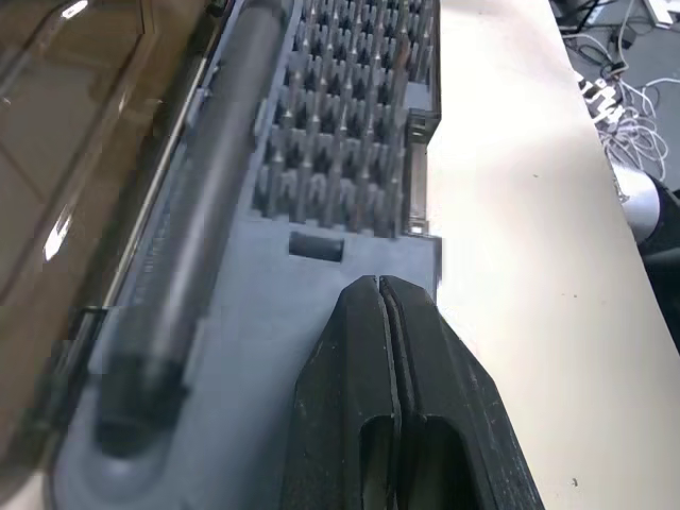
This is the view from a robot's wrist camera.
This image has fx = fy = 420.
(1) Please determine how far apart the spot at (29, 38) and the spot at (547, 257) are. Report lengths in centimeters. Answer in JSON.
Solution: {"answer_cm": 18.9}
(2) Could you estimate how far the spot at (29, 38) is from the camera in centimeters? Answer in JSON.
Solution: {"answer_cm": 13.8}
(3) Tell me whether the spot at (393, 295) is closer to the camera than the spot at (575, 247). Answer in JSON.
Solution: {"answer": true}
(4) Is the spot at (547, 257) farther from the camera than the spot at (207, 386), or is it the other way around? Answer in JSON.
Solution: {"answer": "spot at (547, 257)"}
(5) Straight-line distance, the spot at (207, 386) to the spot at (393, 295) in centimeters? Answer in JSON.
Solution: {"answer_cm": 4.2}
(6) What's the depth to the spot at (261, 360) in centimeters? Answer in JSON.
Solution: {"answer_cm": 8.9}
